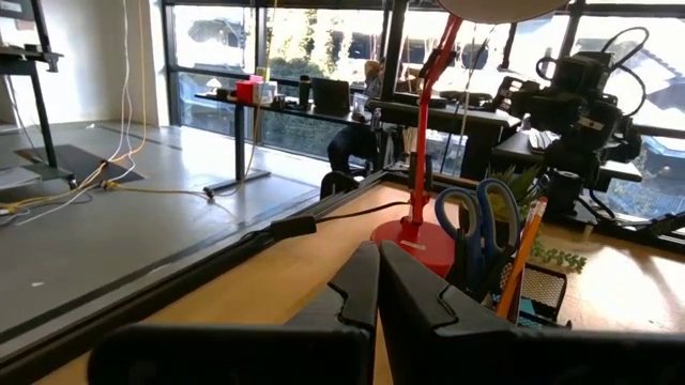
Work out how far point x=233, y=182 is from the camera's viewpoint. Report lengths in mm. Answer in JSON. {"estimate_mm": 2945}
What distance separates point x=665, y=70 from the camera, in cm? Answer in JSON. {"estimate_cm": 216.0}
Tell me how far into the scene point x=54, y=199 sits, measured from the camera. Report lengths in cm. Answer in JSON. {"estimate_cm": 240.7}
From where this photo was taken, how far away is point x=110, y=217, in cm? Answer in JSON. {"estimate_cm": 226.1}
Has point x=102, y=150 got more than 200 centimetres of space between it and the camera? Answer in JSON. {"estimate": true}
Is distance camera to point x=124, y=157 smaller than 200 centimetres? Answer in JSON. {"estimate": false}
